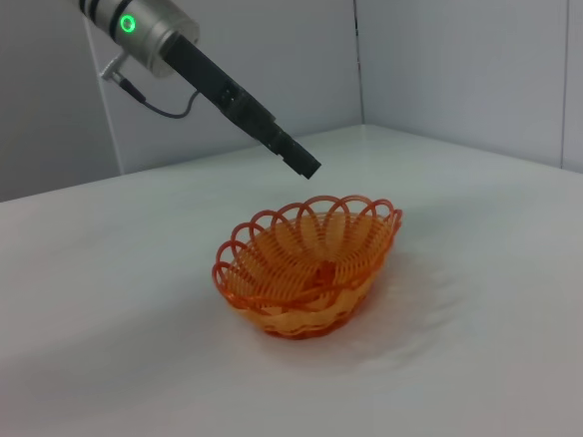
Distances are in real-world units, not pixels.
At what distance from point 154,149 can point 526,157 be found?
1.621ft

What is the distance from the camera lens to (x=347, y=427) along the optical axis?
0.983 feet

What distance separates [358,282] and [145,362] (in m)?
0.142

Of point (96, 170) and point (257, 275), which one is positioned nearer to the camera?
point (257, 275)

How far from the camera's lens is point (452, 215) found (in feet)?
1.815

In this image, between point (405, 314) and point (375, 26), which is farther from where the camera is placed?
point (375, 26)

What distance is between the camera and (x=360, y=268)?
0.411m

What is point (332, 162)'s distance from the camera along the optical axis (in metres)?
0.784

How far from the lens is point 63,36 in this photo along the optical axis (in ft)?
3.519

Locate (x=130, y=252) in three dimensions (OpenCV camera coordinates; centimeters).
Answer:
(-14.9, 3.2, 56.2)

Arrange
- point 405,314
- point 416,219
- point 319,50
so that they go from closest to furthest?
point 405,314 → point 416,219 → point 319,50

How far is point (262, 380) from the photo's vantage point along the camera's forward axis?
0.346 metres

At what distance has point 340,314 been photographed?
38.5 centimetres

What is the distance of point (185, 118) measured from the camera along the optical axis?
2.844 ft

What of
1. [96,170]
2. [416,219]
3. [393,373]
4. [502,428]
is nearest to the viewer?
[502,428]

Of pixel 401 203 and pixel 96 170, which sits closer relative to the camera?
pixel 401 203

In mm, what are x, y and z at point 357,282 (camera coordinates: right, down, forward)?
(42, 41, 380)

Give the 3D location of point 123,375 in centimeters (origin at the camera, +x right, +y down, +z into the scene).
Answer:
(-10.2, 9.5, 37.0)

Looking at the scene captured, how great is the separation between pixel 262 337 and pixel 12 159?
911 millimetres

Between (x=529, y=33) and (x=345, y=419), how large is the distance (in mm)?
508

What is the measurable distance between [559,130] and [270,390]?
467 millimetres

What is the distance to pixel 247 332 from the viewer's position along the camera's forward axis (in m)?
0.398

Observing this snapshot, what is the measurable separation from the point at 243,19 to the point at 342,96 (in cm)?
20.3
